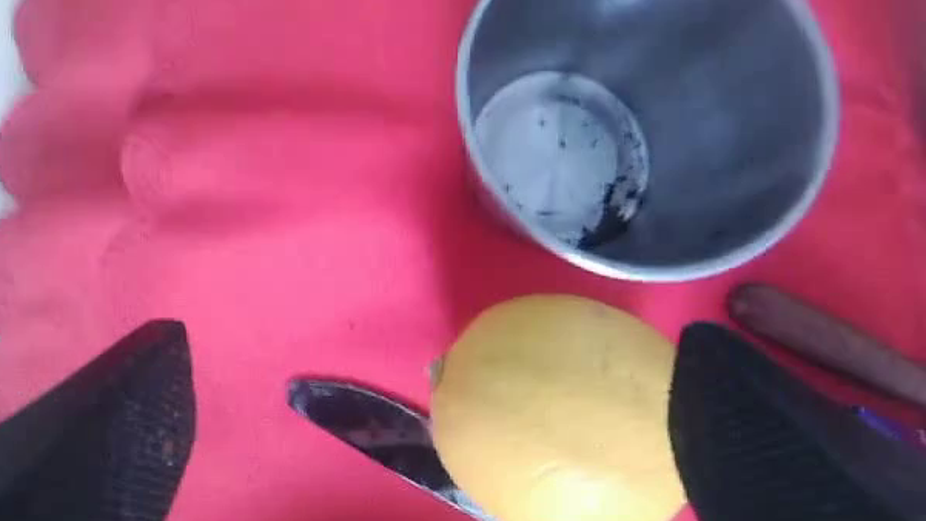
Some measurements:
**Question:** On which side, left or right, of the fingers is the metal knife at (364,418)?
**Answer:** Left.

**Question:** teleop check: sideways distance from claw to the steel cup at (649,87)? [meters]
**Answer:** Right: 0.062 m.

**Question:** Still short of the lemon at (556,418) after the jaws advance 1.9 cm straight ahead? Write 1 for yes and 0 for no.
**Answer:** 1

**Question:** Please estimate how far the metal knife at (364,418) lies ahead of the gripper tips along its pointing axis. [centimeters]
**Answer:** 7.1 cm.

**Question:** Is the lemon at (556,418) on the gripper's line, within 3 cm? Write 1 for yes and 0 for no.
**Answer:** 0

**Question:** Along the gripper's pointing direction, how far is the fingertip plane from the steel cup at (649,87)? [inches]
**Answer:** 4.3 in.

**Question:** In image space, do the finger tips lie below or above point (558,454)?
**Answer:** Above.

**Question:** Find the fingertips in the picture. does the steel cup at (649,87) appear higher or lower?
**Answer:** Higher.

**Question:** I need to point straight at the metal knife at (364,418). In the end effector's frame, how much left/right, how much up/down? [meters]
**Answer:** Left: 0.019 m, then down: 0.065 m.

